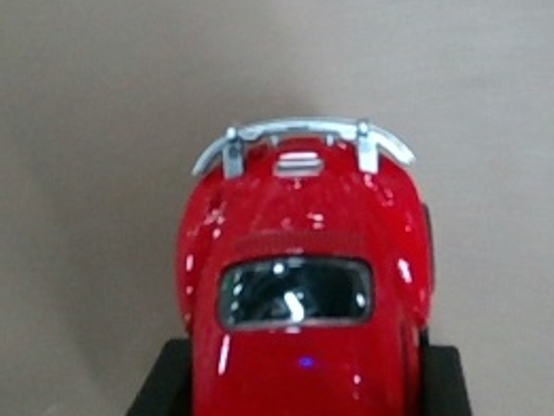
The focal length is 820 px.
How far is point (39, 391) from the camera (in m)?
0.198
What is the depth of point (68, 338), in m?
0.198
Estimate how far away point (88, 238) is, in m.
0.198
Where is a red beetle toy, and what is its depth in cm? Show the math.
Location: (306, 230)
Edges: (194, 359), (419, 359)
Span in pixels = 419 - 194 = 225 px
True span ≈ 3.7 cm
Depth = focal length * true span / span in pixels = 820 * 3.7 / 225 = 13.5 cm
